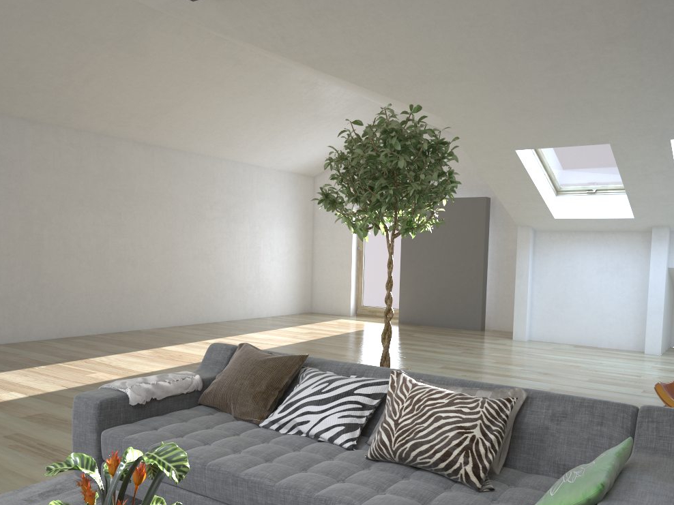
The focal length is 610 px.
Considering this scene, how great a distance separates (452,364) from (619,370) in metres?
1.89

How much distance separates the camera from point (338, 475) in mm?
2194

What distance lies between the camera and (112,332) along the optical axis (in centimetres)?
884

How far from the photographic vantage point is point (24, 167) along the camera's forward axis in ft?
25.9

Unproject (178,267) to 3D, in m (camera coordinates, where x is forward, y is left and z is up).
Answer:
(9.79, 2.50, -0.25)

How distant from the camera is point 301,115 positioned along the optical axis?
9.76 metres

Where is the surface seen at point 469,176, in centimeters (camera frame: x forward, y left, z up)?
(1052, -230, 131)

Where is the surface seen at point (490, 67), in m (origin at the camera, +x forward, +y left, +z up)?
(5.79, -1.46, 1.74)

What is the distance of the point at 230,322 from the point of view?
10.4 m

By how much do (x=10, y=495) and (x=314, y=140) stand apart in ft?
27.9

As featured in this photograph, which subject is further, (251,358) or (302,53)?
(302,53)

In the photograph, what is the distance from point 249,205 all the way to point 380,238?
2.59m

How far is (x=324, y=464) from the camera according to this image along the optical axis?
230 cm

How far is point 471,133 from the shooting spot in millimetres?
6927

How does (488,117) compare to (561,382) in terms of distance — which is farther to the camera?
(488,117)

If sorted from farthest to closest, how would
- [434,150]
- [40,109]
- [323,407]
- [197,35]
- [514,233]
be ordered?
[514,233], [40,109], [197,35], [434,150], [323,407]

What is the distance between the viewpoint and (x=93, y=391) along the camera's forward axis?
290cm

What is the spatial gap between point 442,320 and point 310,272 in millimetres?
3242

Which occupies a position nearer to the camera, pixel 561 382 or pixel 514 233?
pixel 561 382

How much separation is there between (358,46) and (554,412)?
459 cm

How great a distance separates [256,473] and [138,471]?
0.88m

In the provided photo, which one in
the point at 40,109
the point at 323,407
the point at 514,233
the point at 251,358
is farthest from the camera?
the point at 514,233

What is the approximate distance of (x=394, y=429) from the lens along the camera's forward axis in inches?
90.0
